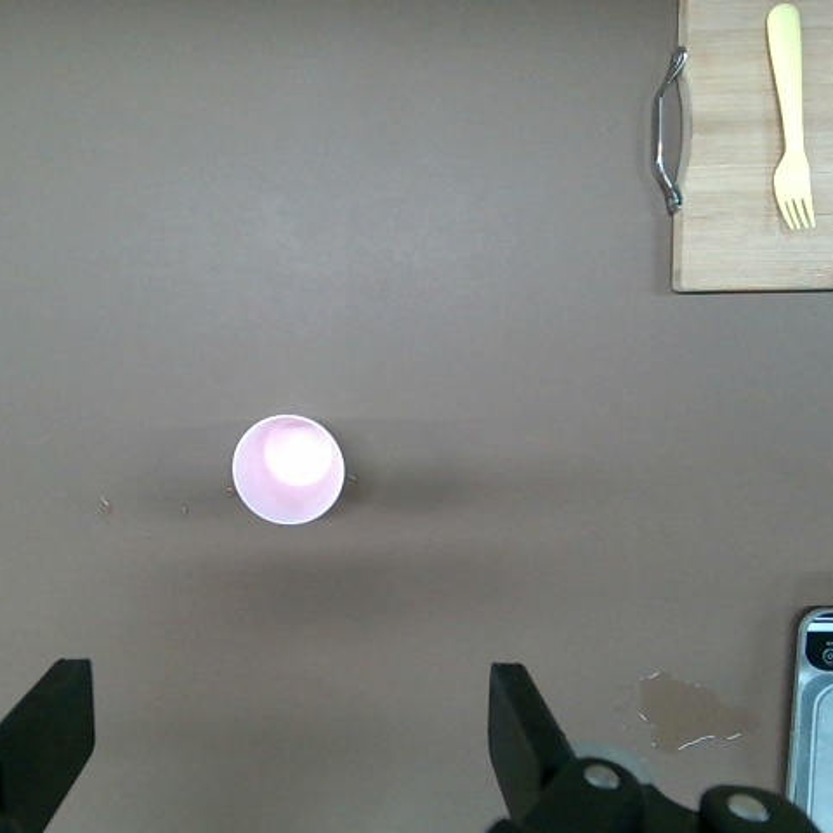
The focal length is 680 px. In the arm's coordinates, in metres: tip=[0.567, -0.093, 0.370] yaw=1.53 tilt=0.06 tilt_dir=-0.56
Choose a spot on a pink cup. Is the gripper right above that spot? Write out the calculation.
Pink cup: at (287, 464)
Spot straight below the gripper: (339, 434)
Gap right in the image ≈ -0.041 m
Gap up in the image ≈ -0.021 m
Image right, in the arm's axes = (cos(yaw), sin(yaw)) = (cos(1.53), sin(1.53)) = (0.041, 0.999)
Image up, in the arm's axes = (-sin(yaw), cos(yaw)) = (-0.999, 0.041)
Move = gap right * image right + gap up * image up = -0.041 * (0.041, 0.999) + (-0.021) * (-0.999, 0.041) = (0.019, -0.042) m
New position = tip + move = (0.567, -0.093) + (0.019, -0.042) = (0.586, -0.135) m
Length of the move = sqrt(0.019^2 + (-0.042)^2) = 0.046 m
Lined up (within 0.02 m)? 0.046 >= 0.02, so no
